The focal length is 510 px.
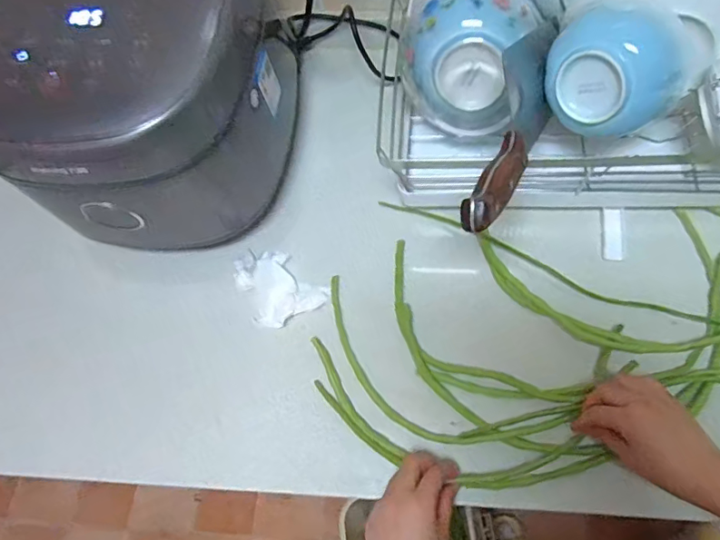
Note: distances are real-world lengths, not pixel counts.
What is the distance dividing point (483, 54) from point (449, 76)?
0.040 m

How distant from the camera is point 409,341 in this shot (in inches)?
21.49

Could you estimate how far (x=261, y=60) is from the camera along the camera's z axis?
1.805ft

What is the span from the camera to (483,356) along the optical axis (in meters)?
0.559

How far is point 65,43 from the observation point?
1.562ft

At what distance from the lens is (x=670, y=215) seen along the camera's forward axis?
1.827 ft

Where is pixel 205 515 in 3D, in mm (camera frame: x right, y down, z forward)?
(-369, 600, 1313)

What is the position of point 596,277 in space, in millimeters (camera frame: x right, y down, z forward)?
(267, 8, 549)

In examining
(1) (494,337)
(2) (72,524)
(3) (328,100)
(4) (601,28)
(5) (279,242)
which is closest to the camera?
(4) (601,28)

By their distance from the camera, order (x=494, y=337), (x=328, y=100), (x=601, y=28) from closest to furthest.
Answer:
(x=601, y=28) → (x=494, y=337) → (x=328, y=100)

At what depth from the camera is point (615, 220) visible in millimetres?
562

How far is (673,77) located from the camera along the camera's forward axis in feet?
1.452

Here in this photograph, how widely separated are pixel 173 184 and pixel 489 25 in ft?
1.136

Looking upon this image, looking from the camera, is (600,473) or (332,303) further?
(332,303)

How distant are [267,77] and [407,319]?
0.298m

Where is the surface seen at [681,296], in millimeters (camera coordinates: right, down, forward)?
(353, 29, 522)

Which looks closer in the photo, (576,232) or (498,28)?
(498,28)

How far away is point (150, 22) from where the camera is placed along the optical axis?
0.494 metres

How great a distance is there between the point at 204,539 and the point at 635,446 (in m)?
1.183

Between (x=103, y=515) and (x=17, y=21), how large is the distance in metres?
1.191

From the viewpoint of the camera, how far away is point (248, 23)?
1.756 feet

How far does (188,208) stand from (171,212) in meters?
0.017
